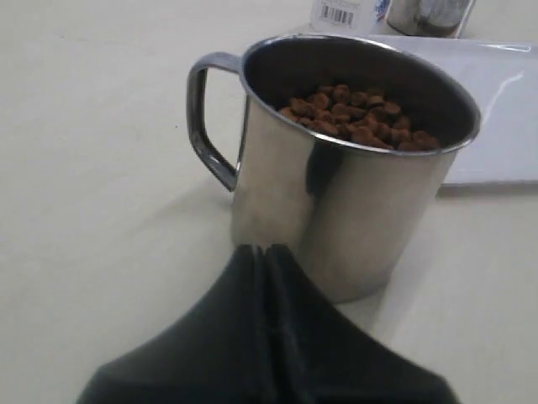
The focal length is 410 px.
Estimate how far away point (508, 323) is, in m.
0.172
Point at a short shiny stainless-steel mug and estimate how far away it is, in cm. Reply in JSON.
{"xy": [345, 202], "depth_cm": 13.5}
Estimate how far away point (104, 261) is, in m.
0.170
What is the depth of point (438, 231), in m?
0.208
